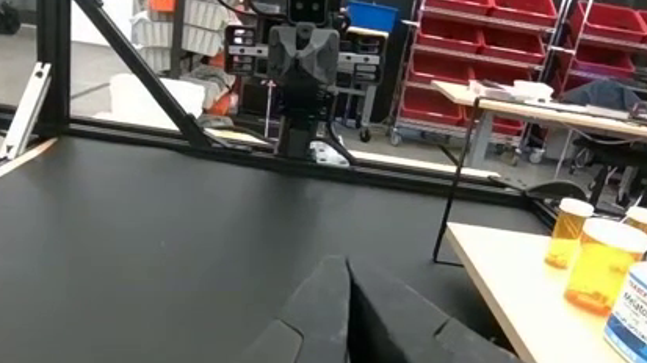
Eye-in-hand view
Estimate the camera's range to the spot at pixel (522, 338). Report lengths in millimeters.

353

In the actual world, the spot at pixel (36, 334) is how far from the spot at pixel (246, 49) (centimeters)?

37.5

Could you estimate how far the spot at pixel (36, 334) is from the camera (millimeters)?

333

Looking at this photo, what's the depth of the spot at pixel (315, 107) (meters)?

0.736

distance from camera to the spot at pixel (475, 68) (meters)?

4.440

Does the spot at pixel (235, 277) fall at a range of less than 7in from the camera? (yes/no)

No

